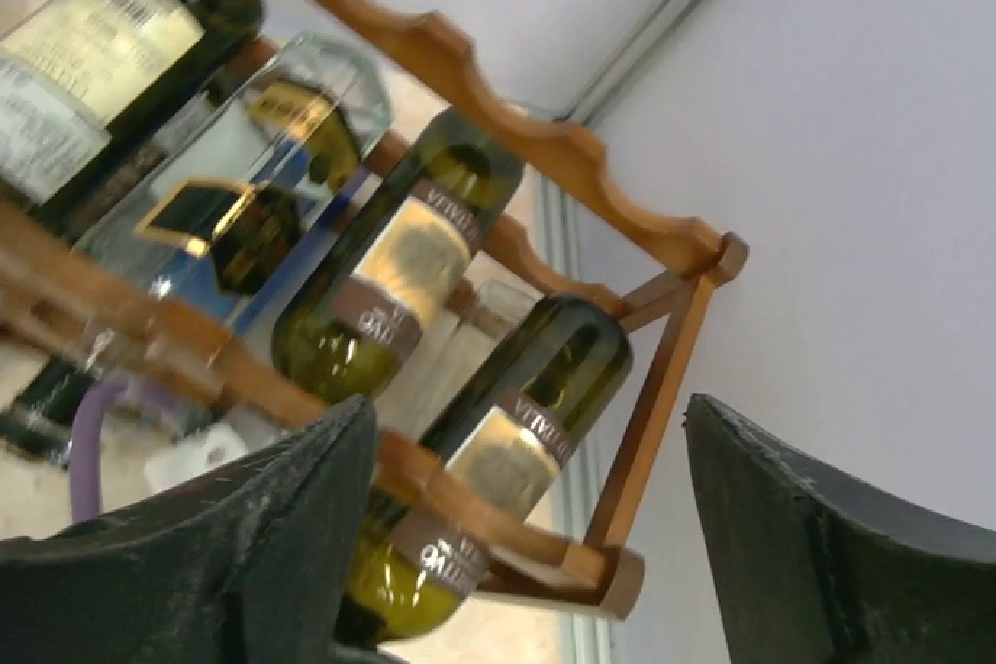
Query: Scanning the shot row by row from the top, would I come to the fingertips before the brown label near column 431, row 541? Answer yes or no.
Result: Yes.
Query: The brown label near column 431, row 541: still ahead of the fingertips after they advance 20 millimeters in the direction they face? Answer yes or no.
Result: Yes
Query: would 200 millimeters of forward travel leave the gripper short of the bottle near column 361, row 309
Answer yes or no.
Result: No
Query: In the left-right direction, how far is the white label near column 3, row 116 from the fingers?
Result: Close to 252 millimeters left.
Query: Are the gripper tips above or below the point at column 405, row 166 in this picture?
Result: In the picture, the gripper tips are below the point at column 405, row 166.
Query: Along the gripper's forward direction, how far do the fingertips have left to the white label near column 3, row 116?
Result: Roughly 181 millimeters.
